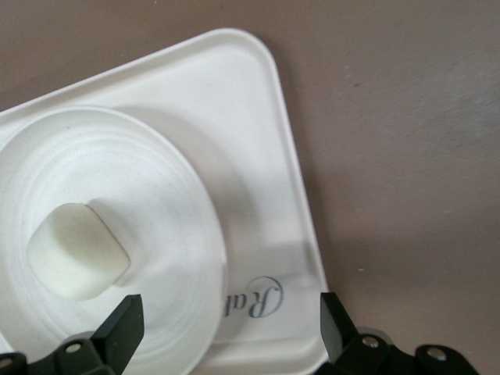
How far above or below the gripper's pointing line is the plate @ <173, 234> in the wrist camera image? A rough figure will do. Write numbers in words.
Two centimetres up
How far should the end effector advance along its axis to be level with the tray @ <266, 196>? A rough figure will do. Write numbers in words.
Four centimetres
my fingertips and the bun @ <76, 250>, less than 20 centimetres apart?
Yes
lateral/vertical alignment correction for the tray @ <266, 196>
A rough figure will do. Write numbers in words.
Two centimetres to the right, then five centimetres up
Where does the plate @ <173, 234> sit laterally compared with the fingertips? A rough figure will do. Write numbers in words.
Four centimetres to the left
How far is it, along the gripper's heading, from the fingertips to the plate @ <173, 234>? A rough figure will do. Write numbers in words.
Five centimetres
